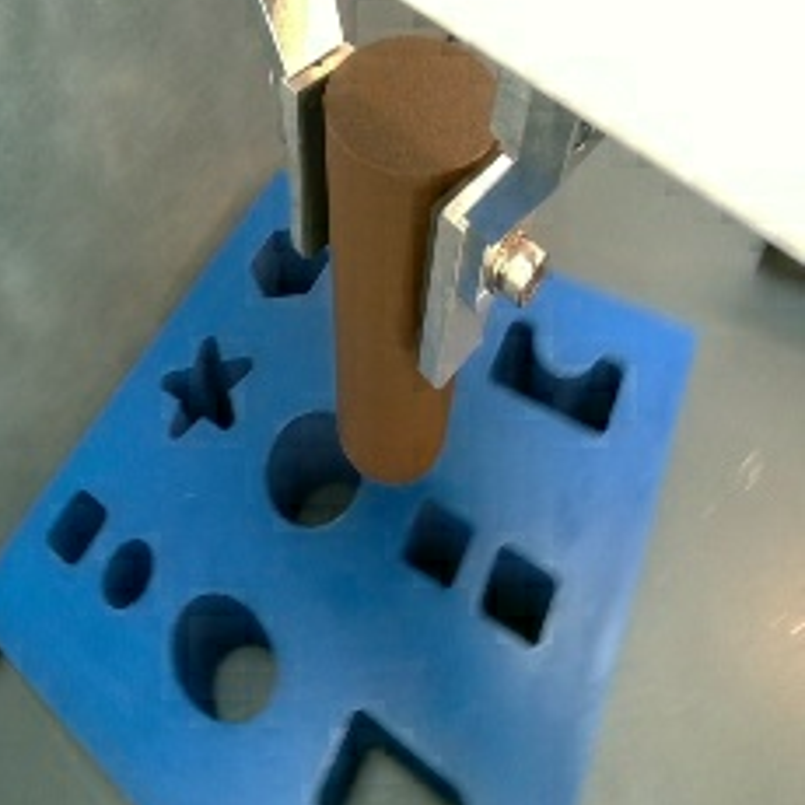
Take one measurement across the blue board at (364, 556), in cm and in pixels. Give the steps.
Actual size ≈ 23.3 cm
Edge pixels: (72, 455), (617, 645)
Apparent size = √((617 - 72)² + (645 - 455)²) = 577 px
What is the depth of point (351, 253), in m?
0.136
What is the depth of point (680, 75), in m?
0.062
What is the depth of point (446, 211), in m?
0.112
